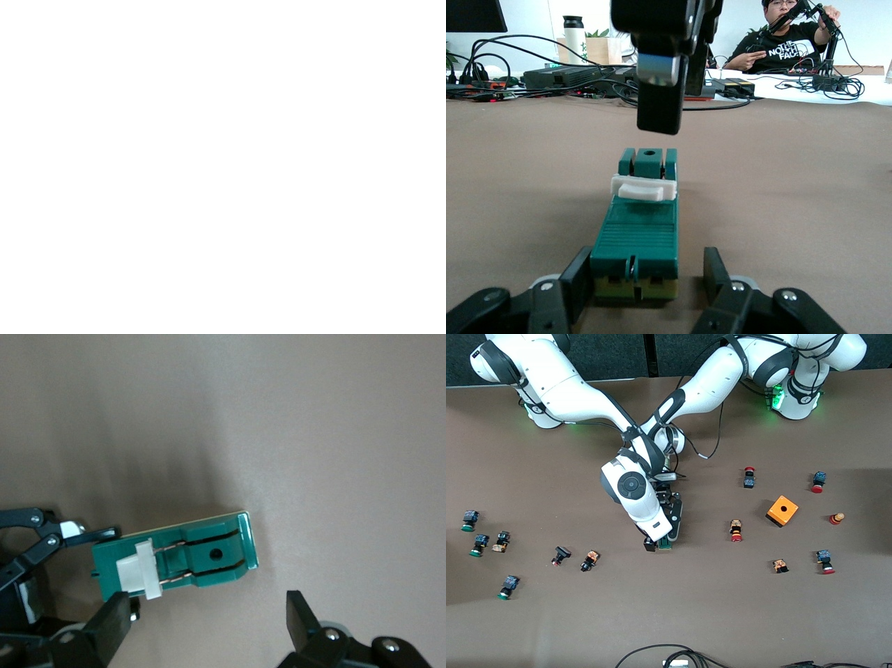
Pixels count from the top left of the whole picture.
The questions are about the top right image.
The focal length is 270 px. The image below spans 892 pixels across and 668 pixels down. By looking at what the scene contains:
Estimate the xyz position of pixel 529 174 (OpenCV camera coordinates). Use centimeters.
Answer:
(-14.4, 0.4, 27.5)

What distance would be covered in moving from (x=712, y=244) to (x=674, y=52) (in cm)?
12.2

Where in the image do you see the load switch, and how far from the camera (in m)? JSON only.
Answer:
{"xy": [641, 235], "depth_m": 0.143}

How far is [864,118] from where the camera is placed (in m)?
0.47

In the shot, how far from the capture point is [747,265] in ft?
0.53

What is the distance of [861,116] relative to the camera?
0.49 metres

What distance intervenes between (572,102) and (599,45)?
604 millimetres

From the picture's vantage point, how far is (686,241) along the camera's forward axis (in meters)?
0.18

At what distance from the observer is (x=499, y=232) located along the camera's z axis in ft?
0.62

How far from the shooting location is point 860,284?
14.9cm

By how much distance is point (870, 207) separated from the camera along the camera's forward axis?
219 millimetres

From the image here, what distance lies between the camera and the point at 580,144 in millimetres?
355

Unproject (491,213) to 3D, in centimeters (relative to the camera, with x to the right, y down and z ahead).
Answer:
(-14.2, 3.4, 21.2)

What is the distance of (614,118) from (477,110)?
0.30m

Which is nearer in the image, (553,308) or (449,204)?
(553,308)

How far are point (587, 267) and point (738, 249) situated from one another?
0.09 meters

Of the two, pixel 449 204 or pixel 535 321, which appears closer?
pixel 535 321

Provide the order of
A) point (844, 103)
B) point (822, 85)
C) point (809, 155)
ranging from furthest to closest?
point (822, 85), point (844, 103), point (809, 155)
